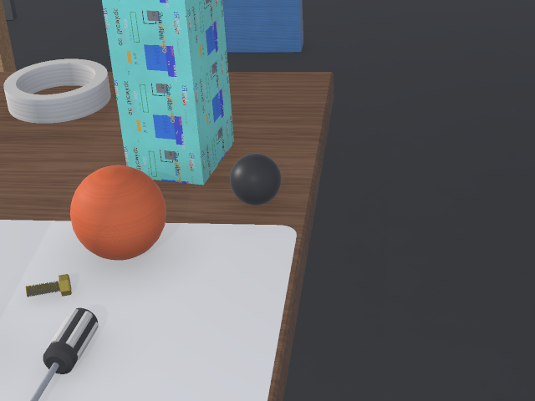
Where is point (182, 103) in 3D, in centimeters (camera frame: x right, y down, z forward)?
(-6.5, -7.5, 72.4)

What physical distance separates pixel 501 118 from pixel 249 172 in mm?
1669

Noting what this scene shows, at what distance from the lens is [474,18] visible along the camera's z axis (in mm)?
2851

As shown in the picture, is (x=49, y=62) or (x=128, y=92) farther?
(x=49, y=62)

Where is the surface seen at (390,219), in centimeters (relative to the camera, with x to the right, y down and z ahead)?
(24.8, 3.8, 189.2)

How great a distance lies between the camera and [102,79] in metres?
0.90

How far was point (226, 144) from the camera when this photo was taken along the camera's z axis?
0.80 meters

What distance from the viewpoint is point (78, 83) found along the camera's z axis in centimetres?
94.8

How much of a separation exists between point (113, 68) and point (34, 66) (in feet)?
0.79

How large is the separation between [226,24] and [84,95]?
184.2cm

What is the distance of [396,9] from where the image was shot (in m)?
2.96

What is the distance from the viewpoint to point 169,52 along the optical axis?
2.311 feet

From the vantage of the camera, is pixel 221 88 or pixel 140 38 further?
pixel 221 88

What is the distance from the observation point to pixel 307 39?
2.78 m

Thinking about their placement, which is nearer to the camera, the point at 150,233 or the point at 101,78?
the point at 150,233

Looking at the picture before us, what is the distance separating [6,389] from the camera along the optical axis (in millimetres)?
557

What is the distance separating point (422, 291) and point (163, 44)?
1.07m

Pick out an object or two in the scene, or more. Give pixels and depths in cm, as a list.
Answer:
- bolt (51,286): 63.2 cm
- screwdriver (68,345): 56.0 cm
